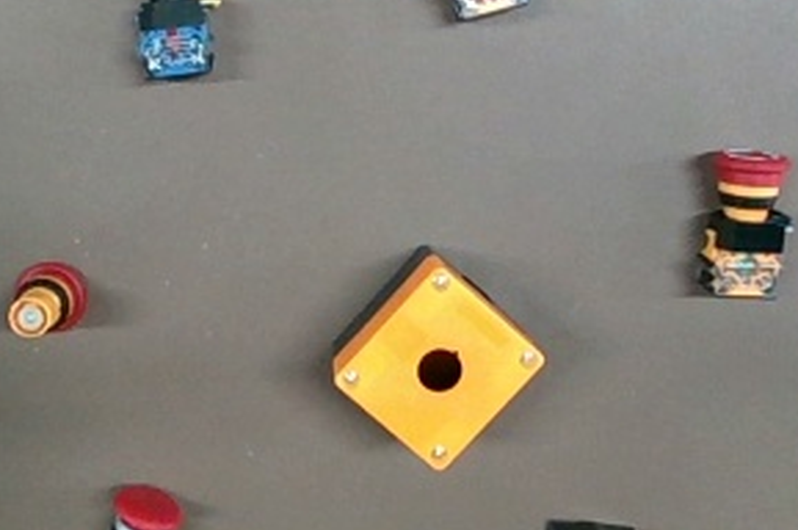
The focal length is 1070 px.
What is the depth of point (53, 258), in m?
0.572
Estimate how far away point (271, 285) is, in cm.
57.5
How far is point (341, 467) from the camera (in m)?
0.590
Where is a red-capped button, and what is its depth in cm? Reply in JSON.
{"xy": [147, 509], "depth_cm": 56.9}
